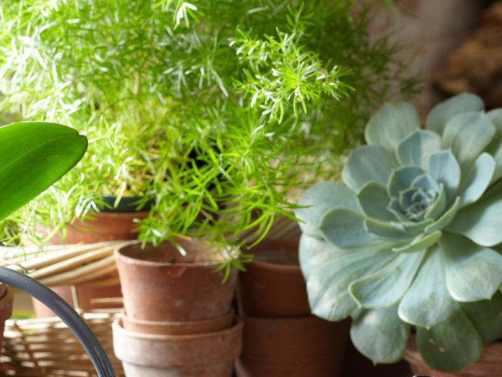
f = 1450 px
- How far apart, point to point, are the stacked terracotta pot seen at <177, 342> and pixel <170, 326>, in mm? A rough figure will do.
- Just about 14 millimeters.
- Find the distance between the woven wicker basket seen at <57, 354> and pixel <491, 151>. Report lengths in mm. A rough figure will do.
- About 405 millimeters apart.
- Please tell me the depth of the stacked terracotta pot seen at <177, 342> as seen from the camera. Report lengths in mm. A rough figure will do.
- That's 1191 millimeters.
- What's the distance to the woven wicker basket from the camera position, in mm? A rough figure will do.
- The depth is 1258 millimeters.
- depth from camera for pixel <170, 326>
Report lengths in mm. A rough figure will do.
- Close to 1196 millimeters.
- How far back from the lens is pixel <449, 192>, in mm? A rough figure will do.
- Its depth is about 1175 millimeters.
